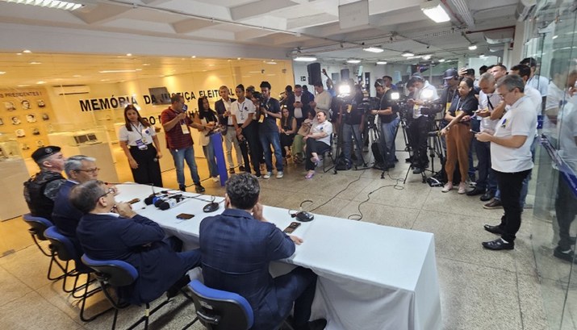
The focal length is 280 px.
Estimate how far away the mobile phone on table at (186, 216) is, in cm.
232.0
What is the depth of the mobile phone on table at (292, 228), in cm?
193.6
